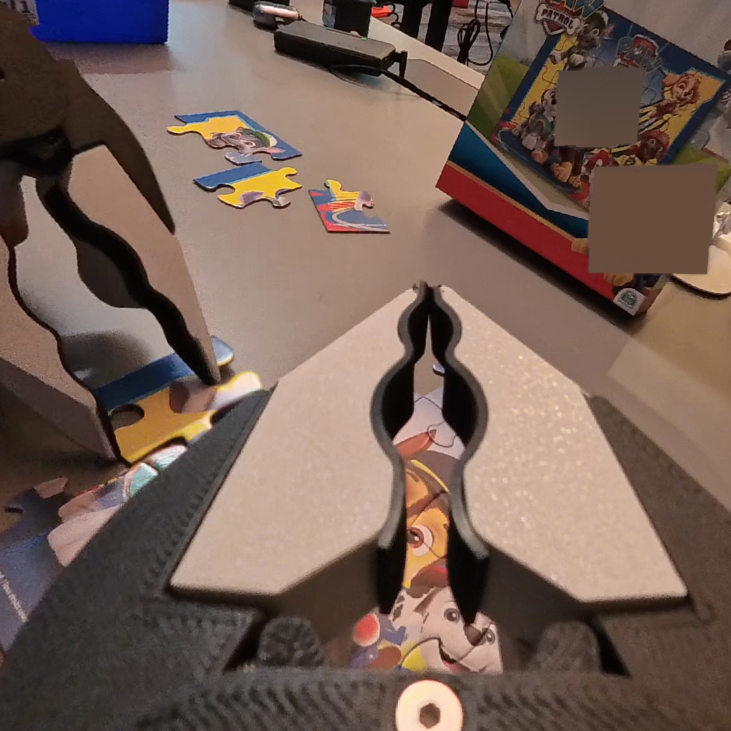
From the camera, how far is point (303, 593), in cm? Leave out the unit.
6.8
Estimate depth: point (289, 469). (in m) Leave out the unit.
0.083
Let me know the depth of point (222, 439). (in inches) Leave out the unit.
3.5
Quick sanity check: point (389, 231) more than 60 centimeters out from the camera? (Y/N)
N
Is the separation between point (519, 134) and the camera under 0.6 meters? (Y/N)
Y
